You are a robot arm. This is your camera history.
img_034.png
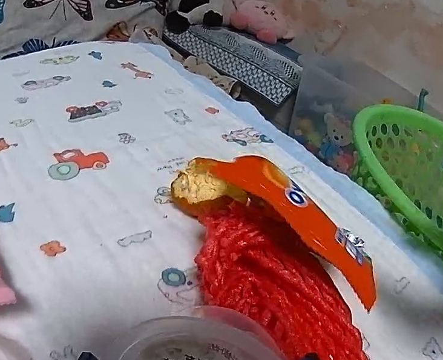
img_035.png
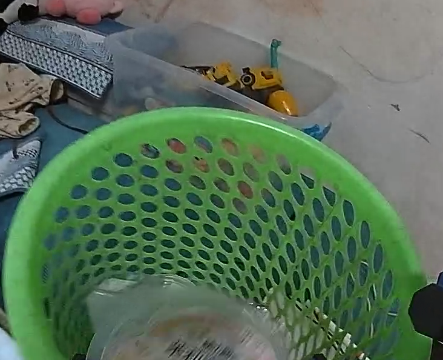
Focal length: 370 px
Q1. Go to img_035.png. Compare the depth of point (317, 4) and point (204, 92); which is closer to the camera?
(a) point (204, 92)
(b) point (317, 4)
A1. (a) point (204, 92)

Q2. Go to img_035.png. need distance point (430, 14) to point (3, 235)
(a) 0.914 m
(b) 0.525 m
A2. (a) 0.914 m

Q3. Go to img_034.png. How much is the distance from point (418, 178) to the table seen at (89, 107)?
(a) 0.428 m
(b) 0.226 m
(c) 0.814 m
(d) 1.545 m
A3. (a) 0.428 m

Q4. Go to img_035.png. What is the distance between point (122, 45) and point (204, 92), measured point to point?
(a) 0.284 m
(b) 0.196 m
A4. (b) 0.196 m

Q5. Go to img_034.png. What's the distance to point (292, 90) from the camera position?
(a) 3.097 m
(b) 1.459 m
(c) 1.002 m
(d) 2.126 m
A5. (c) 1.002 m

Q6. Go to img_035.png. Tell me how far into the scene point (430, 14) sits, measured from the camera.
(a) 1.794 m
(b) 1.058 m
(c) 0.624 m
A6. (c) 0.624 m

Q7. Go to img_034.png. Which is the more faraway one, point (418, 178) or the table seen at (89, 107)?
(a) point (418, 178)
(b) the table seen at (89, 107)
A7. (a) point (418, 178)

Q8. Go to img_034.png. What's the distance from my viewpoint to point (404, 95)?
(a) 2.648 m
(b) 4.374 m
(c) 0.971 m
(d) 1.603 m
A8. (c) 0.971 m

